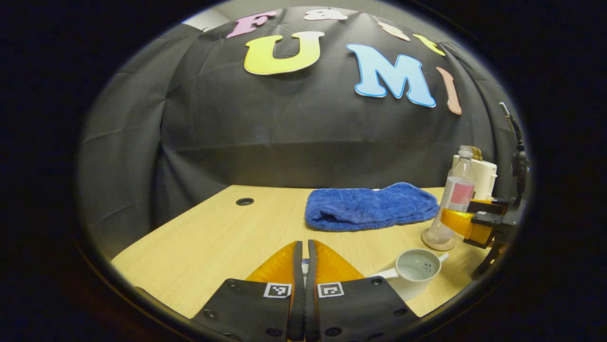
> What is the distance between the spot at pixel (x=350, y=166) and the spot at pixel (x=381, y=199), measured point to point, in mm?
198 millimetres
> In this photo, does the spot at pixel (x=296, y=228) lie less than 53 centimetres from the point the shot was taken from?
yes
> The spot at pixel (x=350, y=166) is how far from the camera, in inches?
20.4 inches
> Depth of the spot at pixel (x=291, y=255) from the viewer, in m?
0.100 metres
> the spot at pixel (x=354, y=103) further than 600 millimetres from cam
no
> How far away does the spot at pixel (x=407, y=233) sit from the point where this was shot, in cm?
23.8 centimetres
